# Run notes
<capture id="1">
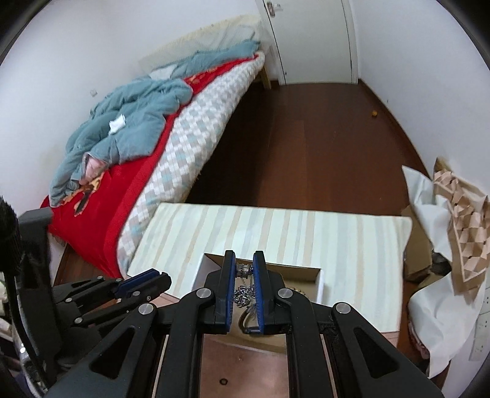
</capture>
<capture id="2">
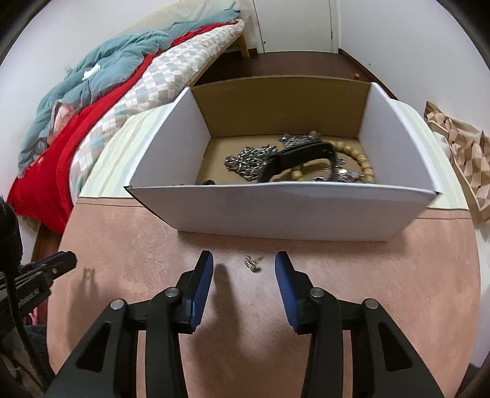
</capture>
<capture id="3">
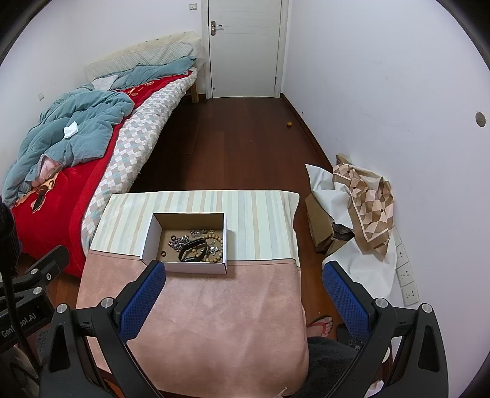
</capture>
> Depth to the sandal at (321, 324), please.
It's roughly 65.6 centimetres from the lens.
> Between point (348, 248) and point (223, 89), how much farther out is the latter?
by 129.5 centimetres
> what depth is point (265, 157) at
134.9 centimetres.
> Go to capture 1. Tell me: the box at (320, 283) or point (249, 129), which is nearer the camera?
Looks like the box at (320, 283).
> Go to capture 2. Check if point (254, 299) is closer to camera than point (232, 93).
yes
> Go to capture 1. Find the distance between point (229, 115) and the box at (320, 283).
My estimate is 78.9 centimetres.
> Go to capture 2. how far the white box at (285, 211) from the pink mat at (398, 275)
Best guess: 11.0 centimetres.
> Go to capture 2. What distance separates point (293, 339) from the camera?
It's roughly 10.1 centimetres from the lens.
